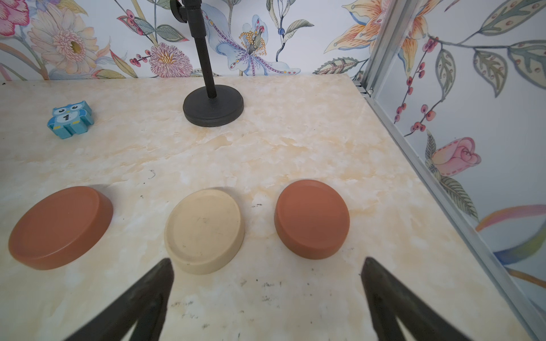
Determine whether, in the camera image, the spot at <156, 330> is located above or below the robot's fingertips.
Below
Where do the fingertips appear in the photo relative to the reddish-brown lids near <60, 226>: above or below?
Below
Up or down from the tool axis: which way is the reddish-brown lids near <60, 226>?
Down
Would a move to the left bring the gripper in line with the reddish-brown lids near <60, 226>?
Yes
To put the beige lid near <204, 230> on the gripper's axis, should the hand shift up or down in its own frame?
Down
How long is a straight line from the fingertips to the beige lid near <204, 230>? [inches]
4.9 inches
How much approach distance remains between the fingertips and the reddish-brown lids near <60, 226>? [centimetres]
8.6 centimetres
